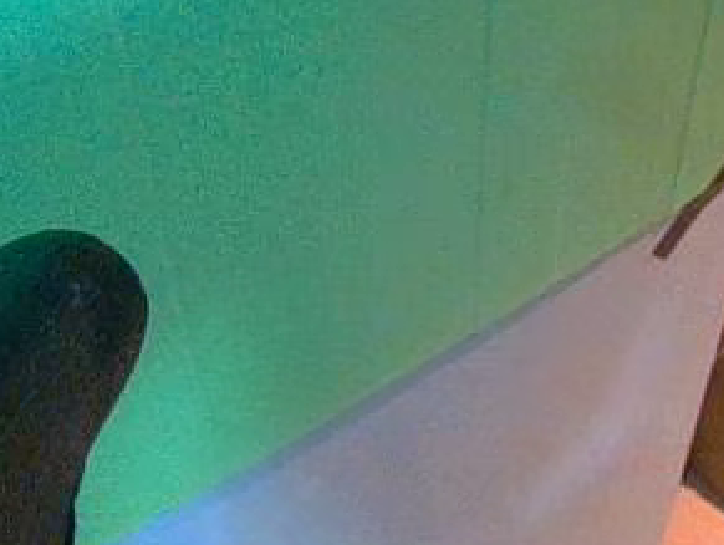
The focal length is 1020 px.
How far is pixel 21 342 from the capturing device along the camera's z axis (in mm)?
78

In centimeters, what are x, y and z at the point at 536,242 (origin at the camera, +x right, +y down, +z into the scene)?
(7.0, -1.2, 41.3)

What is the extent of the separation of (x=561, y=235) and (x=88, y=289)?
0.350m

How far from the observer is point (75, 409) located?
0.281 ft

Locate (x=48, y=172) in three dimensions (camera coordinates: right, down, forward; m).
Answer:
(-0.078, -0.025, 0.251)

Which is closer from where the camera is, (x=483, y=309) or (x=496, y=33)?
(x=496, y=33)

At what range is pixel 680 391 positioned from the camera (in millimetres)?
618

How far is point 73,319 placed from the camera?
0.283ft

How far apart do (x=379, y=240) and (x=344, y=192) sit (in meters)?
0.031

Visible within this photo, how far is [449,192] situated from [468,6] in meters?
0.073

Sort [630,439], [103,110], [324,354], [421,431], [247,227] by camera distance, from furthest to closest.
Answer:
[630,439], [421,431], [324,354], [247,227], [103,110]

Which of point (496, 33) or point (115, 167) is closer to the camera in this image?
point (115, 167)

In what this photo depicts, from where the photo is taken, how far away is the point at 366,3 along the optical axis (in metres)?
0.282

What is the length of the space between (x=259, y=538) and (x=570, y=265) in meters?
0.174

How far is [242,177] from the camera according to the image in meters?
0.292

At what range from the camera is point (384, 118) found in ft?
1.027

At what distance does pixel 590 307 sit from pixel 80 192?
0.287 meters

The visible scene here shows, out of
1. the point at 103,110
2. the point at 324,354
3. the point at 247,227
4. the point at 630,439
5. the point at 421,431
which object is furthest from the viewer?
the point at 630,439

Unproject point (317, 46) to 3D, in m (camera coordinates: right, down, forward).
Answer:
(-0.013, -0.063, 0.280)

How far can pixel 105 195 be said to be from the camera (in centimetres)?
26.6

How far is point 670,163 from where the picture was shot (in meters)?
0.445

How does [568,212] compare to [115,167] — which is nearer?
[115,167]

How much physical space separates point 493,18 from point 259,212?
0.317 feet
